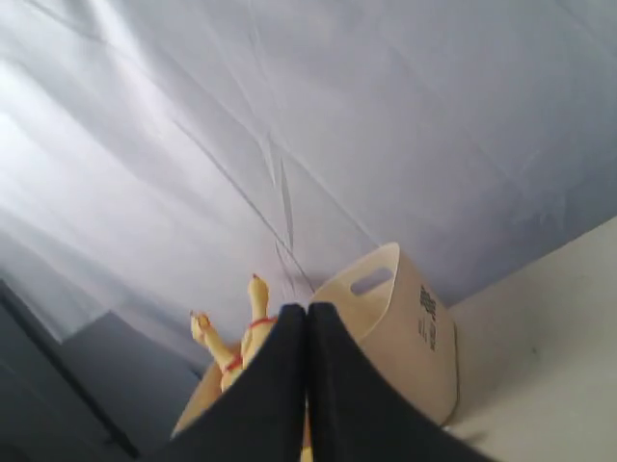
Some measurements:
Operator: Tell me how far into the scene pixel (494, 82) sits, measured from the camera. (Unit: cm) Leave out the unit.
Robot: 71.2
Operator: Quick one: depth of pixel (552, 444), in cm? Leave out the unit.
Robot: 41.8
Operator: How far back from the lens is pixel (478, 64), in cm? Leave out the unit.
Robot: 70.7
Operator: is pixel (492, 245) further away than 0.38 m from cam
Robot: yes
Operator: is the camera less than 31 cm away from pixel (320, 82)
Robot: no
